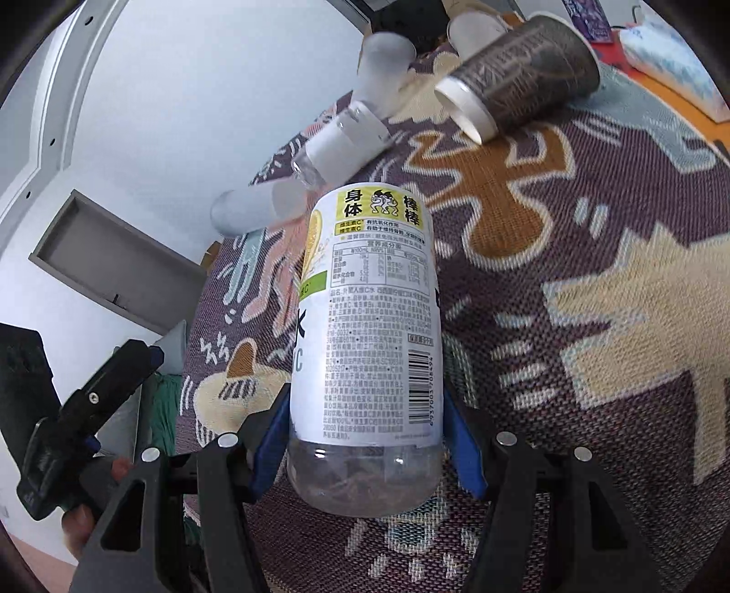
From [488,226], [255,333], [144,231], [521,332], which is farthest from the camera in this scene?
[144,231]

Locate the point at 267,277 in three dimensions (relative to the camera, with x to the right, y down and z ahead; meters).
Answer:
(-0.116, -0.042, 0.319)

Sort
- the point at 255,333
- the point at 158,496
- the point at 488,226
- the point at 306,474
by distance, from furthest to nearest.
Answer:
the point at 255,333, the point at 488,226, the point at 306,474, the point at 158,496

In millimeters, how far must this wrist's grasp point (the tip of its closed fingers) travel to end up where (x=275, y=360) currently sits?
130

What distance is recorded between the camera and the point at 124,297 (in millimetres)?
1827

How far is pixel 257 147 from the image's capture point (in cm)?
160.5

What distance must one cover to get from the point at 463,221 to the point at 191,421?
381 millimetres

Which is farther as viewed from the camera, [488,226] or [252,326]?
[252,326]

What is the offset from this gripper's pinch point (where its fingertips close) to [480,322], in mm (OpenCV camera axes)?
(59, -31, 8)

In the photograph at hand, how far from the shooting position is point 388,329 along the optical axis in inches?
3.64

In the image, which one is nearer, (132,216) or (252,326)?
(252,326)

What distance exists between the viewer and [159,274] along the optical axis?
2.159 metres

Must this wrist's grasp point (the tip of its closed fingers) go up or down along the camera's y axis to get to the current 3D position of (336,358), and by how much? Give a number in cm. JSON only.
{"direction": "up", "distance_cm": 2.1}

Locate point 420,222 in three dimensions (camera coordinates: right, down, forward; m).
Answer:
(0.024, -0.039, 0.115)

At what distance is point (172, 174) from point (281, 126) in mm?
1038

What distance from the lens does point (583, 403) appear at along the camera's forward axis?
88 millimetres

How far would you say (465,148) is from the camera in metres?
0.199

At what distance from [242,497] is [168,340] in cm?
188.6

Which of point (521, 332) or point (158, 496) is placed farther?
point (521, 332)

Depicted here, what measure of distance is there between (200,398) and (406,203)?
0.342 meters

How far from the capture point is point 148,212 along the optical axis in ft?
6.421

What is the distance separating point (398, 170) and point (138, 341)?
0.825 feet

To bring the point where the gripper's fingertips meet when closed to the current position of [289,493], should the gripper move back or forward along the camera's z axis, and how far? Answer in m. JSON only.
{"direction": "forward", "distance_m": 0.037}

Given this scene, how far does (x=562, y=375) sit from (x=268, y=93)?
1920mm

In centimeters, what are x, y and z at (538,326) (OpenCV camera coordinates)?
(8.3, 0.7, 11.6)

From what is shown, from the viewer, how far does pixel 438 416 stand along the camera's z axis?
0.302 ft

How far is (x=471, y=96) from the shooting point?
0.142 meters
